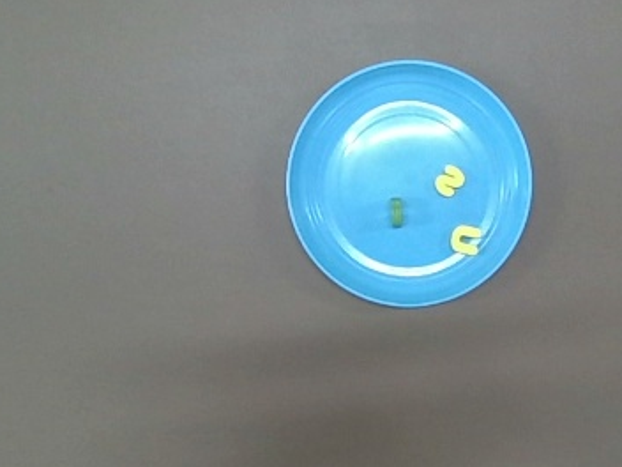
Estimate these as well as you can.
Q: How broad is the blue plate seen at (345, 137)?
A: about 200 millimeters
